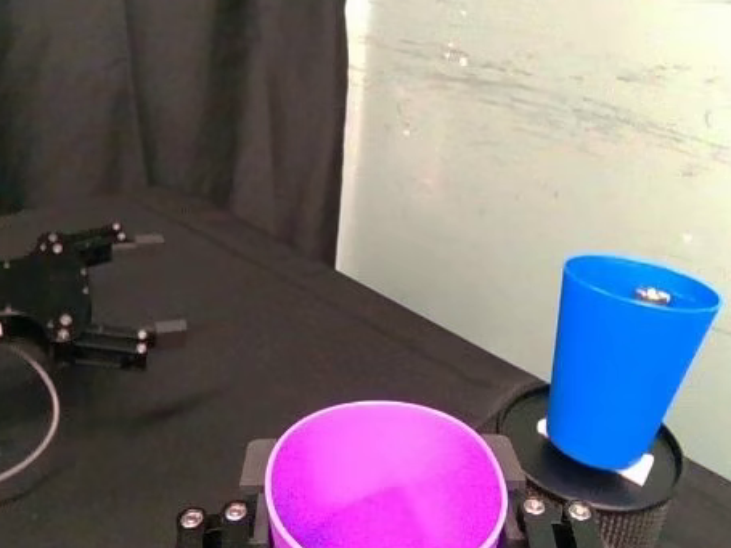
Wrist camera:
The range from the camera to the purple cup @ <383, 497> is 6.6 inches.
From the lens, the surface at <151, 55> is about 30.9 inches away.
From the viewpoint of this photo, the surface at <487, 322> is 36.6 inches away.
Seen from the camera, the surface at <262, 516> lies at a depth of 5.6 inches.
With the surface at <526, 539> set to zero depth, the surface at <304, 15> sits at 28.6 inches.
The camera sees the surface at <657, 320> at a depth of 9.8 inches.
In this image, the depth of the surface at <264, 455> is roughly 6.1 inches.
